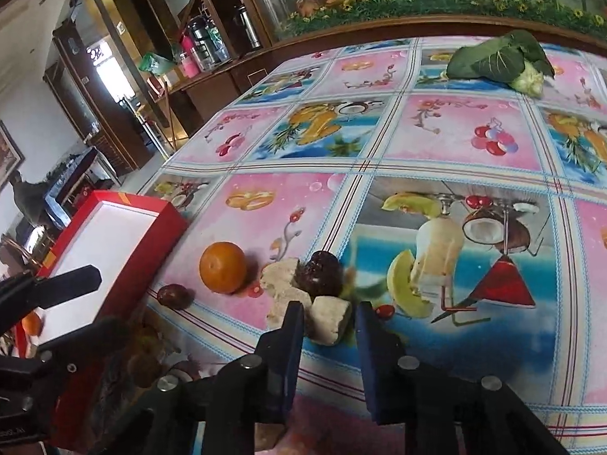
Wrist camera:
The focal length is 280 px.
Question: If something is placed just left of the brown fruit at pixel <222, 264> in the picture, is it on the side of the brown fruit at pixel <222, 264> that faces the beige fruit chunk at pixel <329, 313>?
a) no
b) yes
Answer: a

Question: If image x increased to the left instead, would the x of the beige fruit chunk minus the x of the brown fruit at pixel <222, 264> be positive or negative?
a) negative
b) positive
Answer: a

